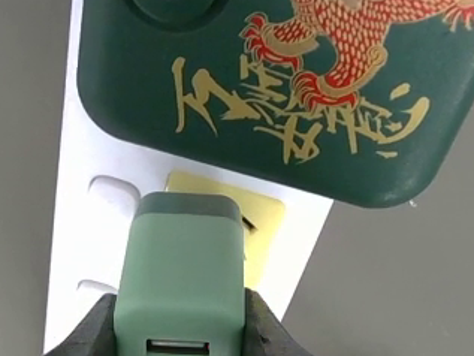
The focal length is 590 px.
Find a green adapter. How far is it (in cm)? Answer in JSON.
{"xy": [178, 310], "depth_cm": 11.4}
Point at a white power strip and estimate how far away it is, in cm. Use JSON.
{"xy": [105, 172], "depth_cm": 16.7}
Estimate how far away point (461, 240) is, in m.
0.190
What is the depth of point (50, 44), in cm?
18.0
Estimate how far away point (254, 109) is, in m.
0.083
